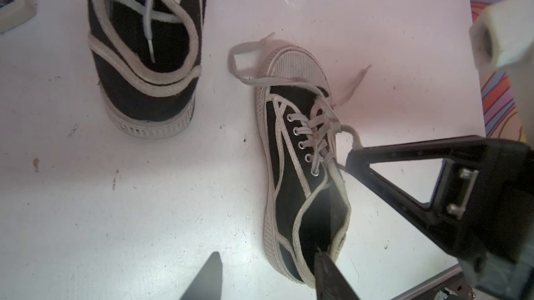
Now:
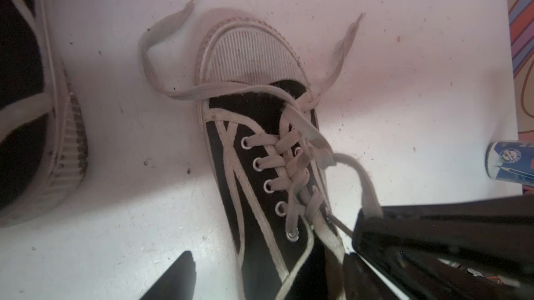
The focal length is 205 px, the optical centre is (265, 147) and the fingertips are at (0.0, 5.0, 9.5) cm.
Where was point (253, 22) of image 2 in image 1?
[301, 49]
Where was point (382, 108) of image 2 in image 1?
[379, 132]
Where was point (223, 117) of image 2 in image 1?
[278, 99]
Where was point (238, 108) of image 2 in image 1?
[287, 97]
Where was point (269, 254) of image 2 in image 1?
[299, 182]
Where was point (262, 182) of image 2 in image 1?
[297, 142]
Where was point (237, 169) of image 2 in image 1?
[283, 131]
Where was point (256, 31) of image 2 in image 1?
[303, 55]
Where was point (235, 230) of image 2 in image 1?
[276, 170]
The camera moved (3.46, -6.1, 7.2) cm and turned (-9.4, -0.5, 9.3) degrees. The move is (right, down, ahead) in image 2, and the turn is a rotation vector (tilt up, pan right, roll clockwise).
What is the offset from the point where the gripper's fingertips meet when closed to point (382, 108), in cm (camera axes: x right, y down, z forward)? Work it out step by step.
Match in image 1: (379, 132)
Lens distortion: small
Without the rotation = (379, 132) rotated by (9.4, 0.5, -9.3) degrees = (378, 78)
Shift in y = 78 - 108 = -30 px
Pixels from centre = 78 - 147 = -69 px
Depth = (focal length * move down - pixels from centre * move ahead) / shift = (205 * (-6.1) - (-69) * 7.2) / (-30) = (-1250.5 - (-496.8)) / (-30) = -753.7 / (-30) = 25.1 cm
Right of the camera ~ 14.3 cm
Down from the camera ~ -4.5 cm
From the fingertips = (right, down, depth) - fingertips = (14.3, -4.5, 25.1) - (0.0, 5.0, 9.5) = (14.3, -9.5, 15.6) cm
Would the fingertips close on that exact spot? no
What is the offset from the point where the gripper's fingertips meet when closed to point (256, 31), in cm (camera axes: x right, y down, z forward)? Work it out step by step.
Match in image 1: (303, 55)
Lens distortion: small
Without the rotation = (303, 55) rotated by (9.4, 0.5, -9.3) degrees = (289, 5)
Shift in x = 289 - 256 = 33 px
Pixels from centre = 289 - 265 = 24 px
Depth = (focal length * move right - pixels from centre * move ahead) / shift = (205 * 3.46 - 24 * 7.2) / 33 = (709.3 - 172.8) / 33 = 536.5 / 33 = 16.3 cm
Right of the camera ~ -0.7 cm
Down from the camera ~ -8.7 cm
From the fingertips = (right, down, depth) - fingertips = (-0.7, -8.7, 16.3) - (0.0, 5.0, 9.5) = (-0.7, -13.7, 6.8) cm
Would the fingertips close on that exact spot? no
